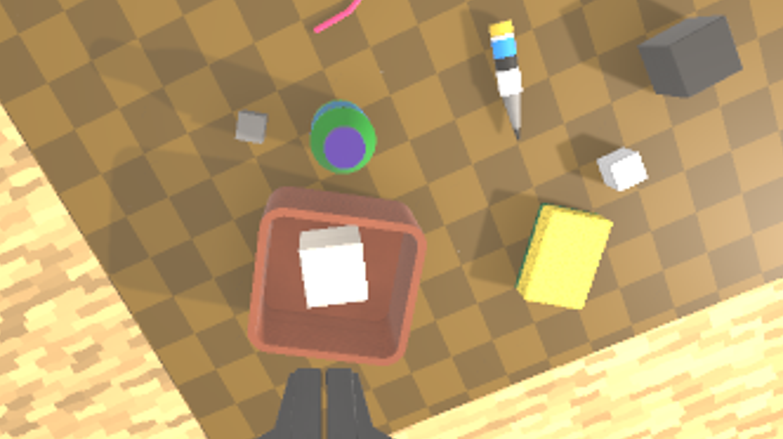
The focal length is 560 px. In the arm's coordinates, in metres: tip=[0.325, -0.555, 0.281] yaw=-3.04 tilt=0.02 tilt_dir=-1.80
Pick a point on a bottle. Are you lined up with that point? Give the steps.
Bottle: pixel (343, 138)
Where the gripper would land: (320, 154)
Error right in the picture ≈ 0.016 m
Error up in the picture ≈ 0.015 m
Picture right, in the arm's axes = (cos(yaw), sin(yaw)) = (cos(-3.04), sin(-3.04)) = (-0.995, -0.101)
Picture up, in the arm's axes = (-sin(yaw), cos(yaw)) = (0.101, -0.995)
Move = error right * picture right + error up * picture up = 0.016 * (-0.995, -0.101) + 0.015 * (0.101, -0.995) = (-0.014, -0.017) m
Target = tip + move = (0.325, -0.555) + (-0.014, -0.017) = (0.311, -0.572) m
Distance to move = sqrt((-0.014)^2 + (-0.017)^2) = 0.022 m
Lined up (within 0.02 m)? 0.022 >= 0.02, so no
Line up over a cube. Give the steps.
Cube: pixel (251, 126)
Where the gripper would land: (320, 154)
Error right in the picture ≈ -0.060 m
Error up in the picture ≈ 0.013 m
Picture right, in the arm's axes = (cos(yaw), sin(yaw)) = (cos(-3.04), sin(-3.04)) = (-0.995, -0.101)
Picture up, in the arm's axes = (-sin(yaw), cos(yaw)) = (0.101, -0.995)
Move = error right * picture right + error up * picture up = -0.060 * (-0.995, -0.101) + 0.013 * (0.101, -0.995) = (0.061, -0.007) m
Target = tip + move = (0.325, -0.555) + (0.061, -0.007) = (0.386, -0.562) m
Distance to move = sqrt(0.061^2 + (-0.007)^2) = 0.061 m
Lined up before moving (within 0.02 m)? 0.061 >= 0.02, so no
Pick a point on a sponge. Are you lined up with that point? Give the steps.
Sponge: pixel (562, 256)
Where the gripper would land: (320, 154)
Error right in the picture ≈ 0.222 m
Error up in the picture ≈ -0.106 m
Picture right, in the arm's axes = (cos(yaw), sin(yaw)) = (cos(-3.04), sin(-3.04)) = (-0.995, -0.101)
Picture up, in the arm's axes = (-sin(yaw), cos(yaw)) = (0.101, -0.995)
Move = error right * picture right + error up * picture up = 0.222 * (-0.995, -0.101) + (-0.106) * (0.101, -0.995) = (-0.232, 0.083) m
Target = tip + move = (0.325, -0.555) + (-0.232, 0.083) = (0.093, -0.472) m
Distance to move = sqrt((-0.232)^2 + 0.083^2) = 0.246 m
Lined up (within 0.02 m)? 0.246 >= 0.02, so no
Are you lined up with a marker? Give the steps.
Marker: pixel (508, 69)
Where the gripper would land: (320, 154)
Error right in the picture ≈ 0.161 m
Error up in the picture ≈ 0.061 m
Picture right, in the arm's axes = (cos(yaw), sin(yaw)) = (cos(-3.04), sin(-3.04)) = (-0.995, -0.101)
Picture up, in the arm's axes = (-sin(yaw), cos(yaw)) = (0.101, -0.995)
Move = error right * picture right + error up * picture up = 0.161 * (-0.995, -0.101) + 0.061 * (0.101, -0.995) = (-0.154, -0.077) m
Target = tip + move = (0.325, -0.555) + (-0.154, -0.077) = (0.171, -0.632) m
Distance to move = sqrt((-0.154)^2 + (-0.077)^2) = 0.172 m
Lined up (within 0.02 m)? 0.172 >= 0.02, so no
